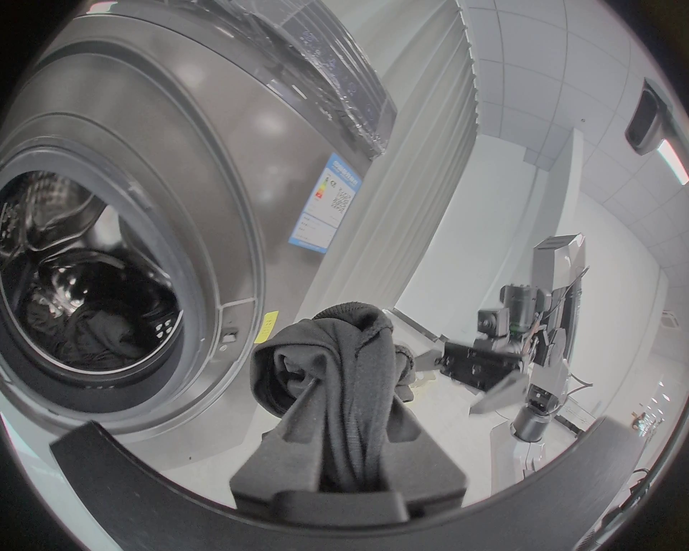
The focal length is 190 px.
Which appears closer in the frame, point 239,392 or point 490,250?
point 239,392

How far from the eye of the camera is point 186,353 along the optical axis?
0.166m

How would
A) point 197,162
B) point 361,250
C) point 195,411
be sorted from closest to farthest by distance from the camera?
1. point 197,162
2. point 195,411
3. point 361,250

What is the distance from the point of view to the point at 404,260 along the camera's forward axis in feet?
5.899

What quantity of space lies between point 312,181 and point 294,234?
0.192 feet

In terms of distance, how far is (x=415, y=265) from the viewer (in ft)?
7.070

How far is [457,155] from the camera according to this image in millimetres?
1507

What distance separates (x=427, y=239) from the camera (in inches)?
80.11

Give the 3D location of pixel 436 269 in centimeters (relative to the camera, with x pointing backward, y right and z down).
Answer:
(-215.3, 114.4, -6.7)

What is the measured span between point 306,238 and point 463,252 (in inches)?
91.30

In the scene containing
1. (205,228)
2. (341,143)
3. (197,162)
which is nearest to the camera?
(197,162)

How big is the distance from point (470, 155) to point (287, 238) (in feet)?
9.186

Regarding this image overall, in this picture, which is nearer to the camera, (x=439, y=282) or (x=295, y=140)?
(x=295, y=140)

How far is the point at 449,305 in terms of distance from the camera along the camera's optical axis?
207.7 centimetres

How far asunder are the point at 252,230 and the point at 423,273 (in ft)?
7.664

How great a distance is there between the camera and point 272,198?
15.8cm

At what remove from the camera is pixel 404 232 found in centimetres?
145.4

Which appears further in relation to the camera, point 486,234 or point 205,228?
point 486,234

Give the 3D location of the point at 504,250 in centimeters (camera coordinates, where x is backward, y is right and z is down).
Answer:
(-173.3, 186.1, -29.2)

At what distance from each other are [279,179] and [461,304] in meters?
2.416

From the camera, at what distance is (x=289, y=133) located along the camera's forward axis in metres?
0.134

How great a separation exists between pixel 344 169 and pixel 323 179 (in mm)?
33

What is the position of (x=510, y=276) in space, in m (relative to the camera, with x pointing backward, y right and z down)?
(-1.702, 1.930, 0.008)
